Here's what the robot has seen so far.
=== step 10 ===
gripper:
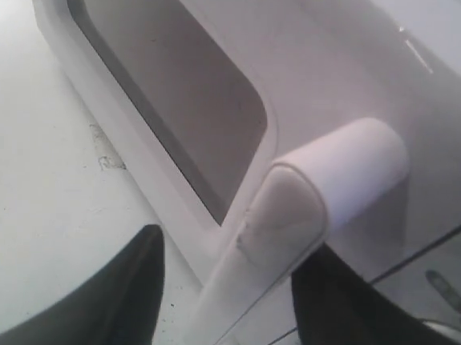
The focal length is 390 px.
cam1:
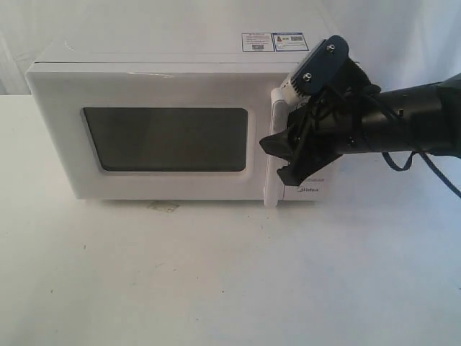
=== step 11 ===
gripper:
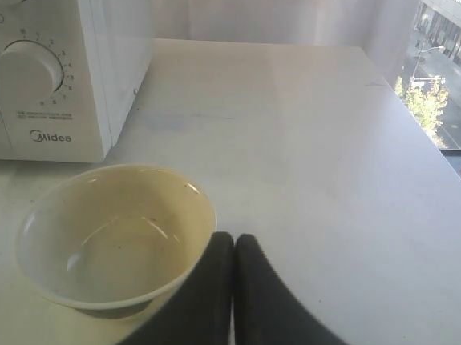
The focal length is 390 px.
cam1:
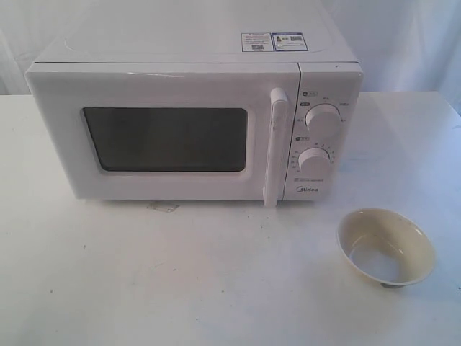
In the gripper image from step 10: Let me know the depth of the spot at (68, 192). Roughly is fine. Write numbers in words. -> Three hundred twenty-five millimetres.
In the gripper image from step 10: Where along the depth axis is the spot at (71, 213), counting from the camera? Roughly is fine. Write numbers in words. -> Three hundred sixteen millimetres.
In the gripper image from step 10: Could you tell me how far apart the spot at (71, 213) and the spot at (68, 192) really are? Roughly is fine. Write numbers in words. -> Nineteen millimetres.
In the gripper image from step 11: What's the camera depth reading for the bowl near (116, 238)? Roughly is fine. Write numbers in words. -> Three hundred twenty-seven millimetres.
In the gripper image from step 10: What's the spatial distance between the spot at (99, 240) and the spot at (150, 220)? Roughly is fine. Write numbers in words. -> Forty-one millimetres.
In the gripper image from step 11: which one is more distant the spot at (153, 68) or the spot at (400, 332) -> The spot at (153, 68).
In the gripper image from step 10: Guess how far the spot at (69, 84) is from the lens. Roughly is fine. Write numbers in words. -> Three hundred eighty-five millimetres.
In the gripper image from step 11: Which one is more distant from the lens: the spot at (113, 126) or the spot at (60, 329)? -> The spot at (113, 126).
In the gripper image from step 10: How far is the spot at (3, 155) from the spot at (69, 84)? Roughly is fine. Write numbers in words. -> Ninety-four millimetres.
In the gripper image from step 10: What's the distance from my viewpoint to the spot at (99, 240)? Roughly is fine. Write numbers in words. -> Three hundred seven millimetres.
